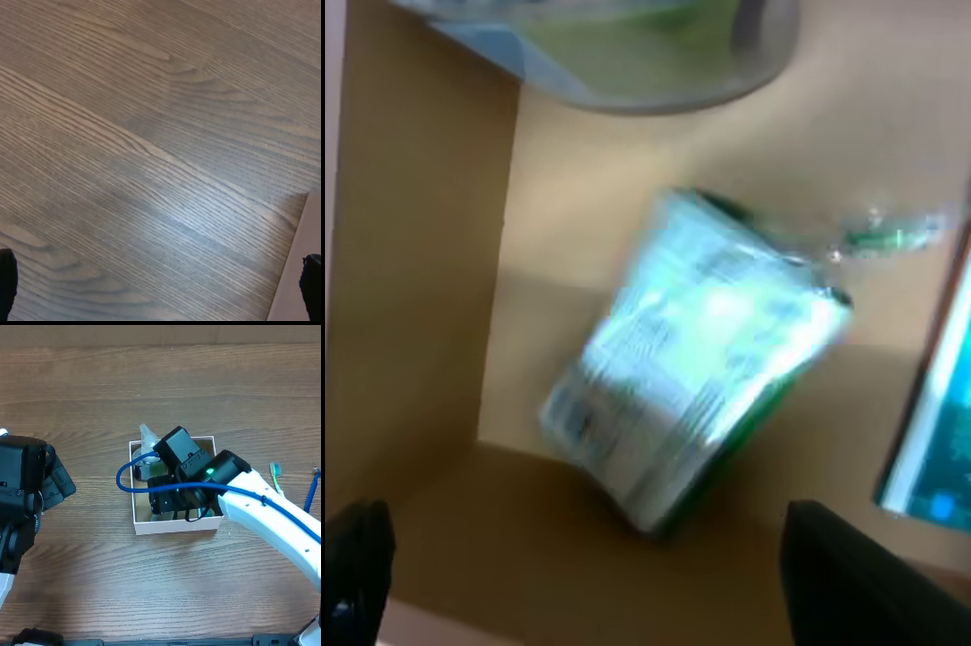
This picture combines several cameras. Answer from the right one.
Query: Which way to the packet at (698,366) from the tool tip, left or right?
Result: right
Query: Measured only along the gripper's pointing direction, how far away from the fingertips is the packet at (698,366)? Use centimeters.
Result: 7.5 cm
